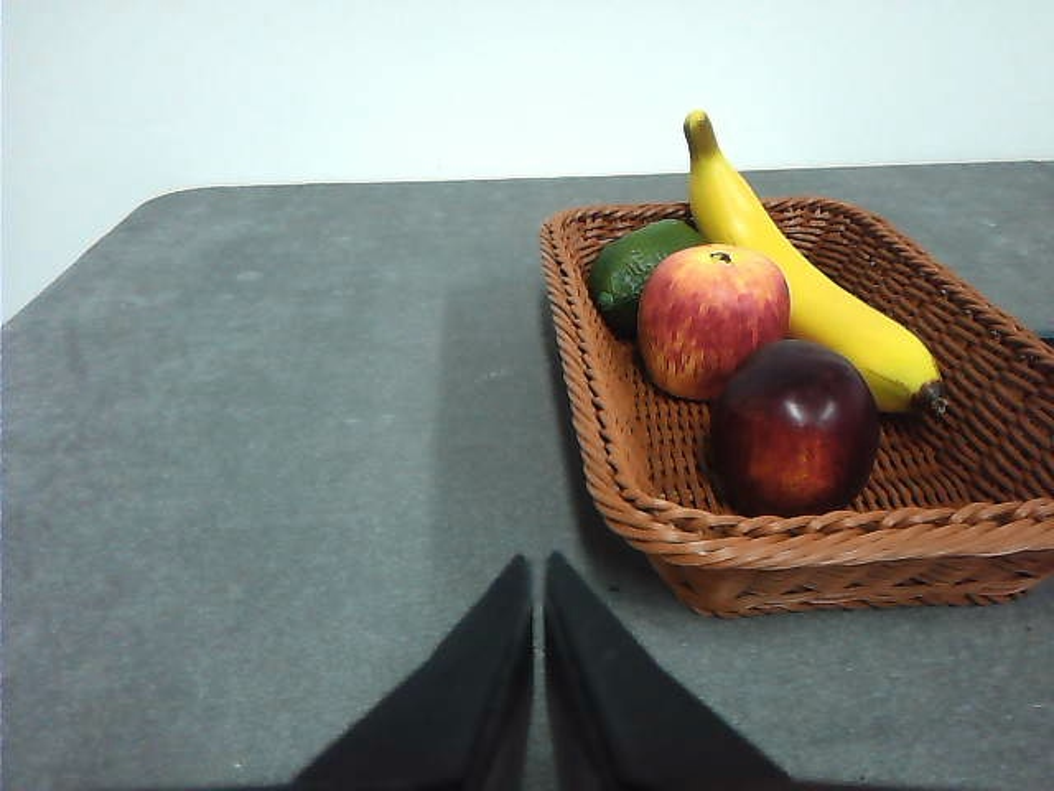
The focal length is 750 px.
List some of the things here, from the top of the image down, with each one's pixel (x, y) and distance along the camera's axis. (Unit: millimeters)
- green avocado: [618, 276]; 393 mm
- red yellow apple: [704, 310]; 325 mm
- yellow banana: [901, 374]; 320 mm
- dark red apple: [796, 429]; 265 mm
- brown wicker basket: [957, 508]; 218 mm

